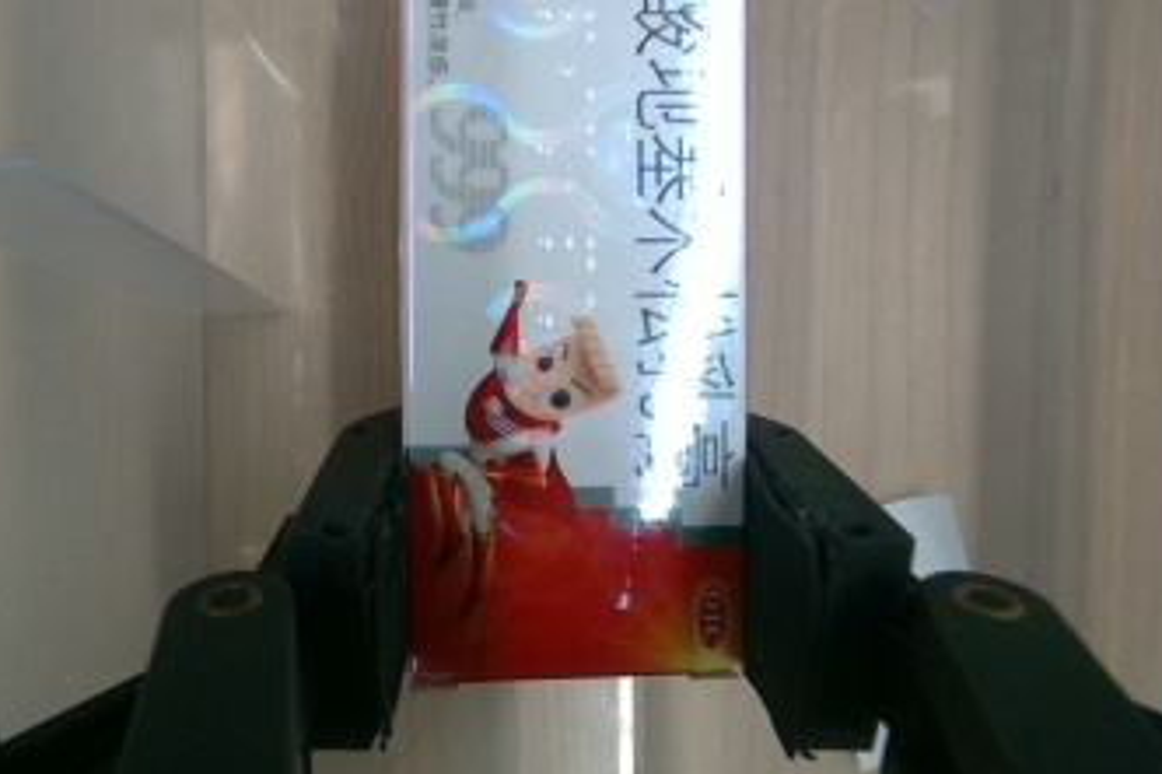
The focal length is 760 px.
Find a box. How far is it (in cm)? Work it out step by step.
Location: (575, 215)
Edges: (407, 341), (743, 341)
Size in pixels = 743 − 407 = 336 px
Actual size ≈ 3.9 cm
Depth = focal length × actual size ÷ size in pixels = 760 × 3.9 ÷ 336 = 8.8 cm
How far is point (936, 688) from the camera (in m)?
0.062
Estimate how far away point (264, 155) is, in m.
0.151
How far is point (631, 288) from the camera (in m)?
0.089
